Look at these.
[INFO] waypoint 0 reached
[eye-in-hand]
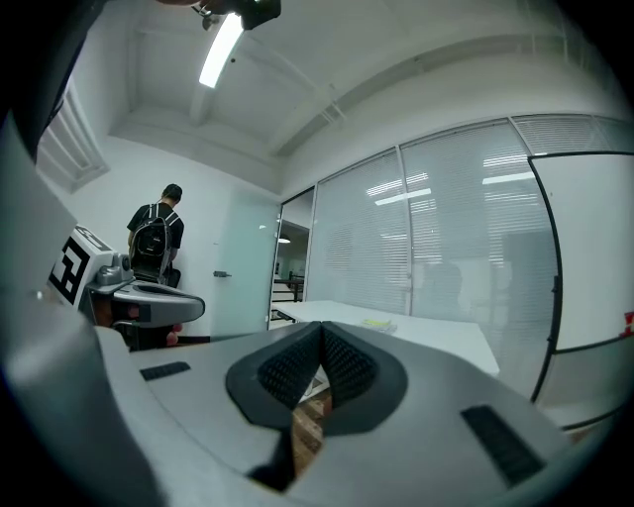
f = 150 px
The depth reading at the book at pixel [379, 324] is 0.67 m.
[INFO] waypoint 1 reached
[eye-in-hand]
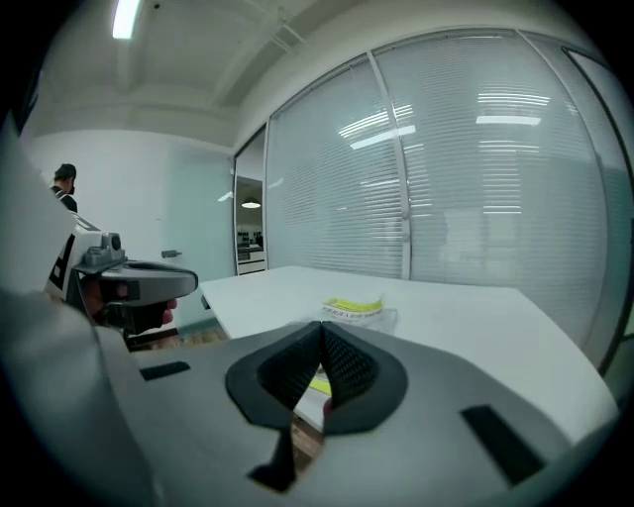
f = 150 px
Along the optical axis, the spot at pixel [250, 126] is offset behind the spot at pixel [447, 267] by 0.88 m.
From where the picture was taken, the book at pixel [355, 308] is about 0.33 m away.
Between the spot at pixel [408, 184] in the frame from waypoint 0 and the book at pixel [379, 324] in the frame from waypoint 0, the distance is 1.02 m.
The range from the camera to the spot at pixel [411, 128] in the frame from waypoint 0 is 1.01 m.
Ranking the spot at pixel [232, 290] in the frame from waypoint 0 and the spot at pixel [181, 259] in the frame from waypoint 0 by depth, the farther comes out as the spot at pixel [232, 290] in the frame from waypoint 0.
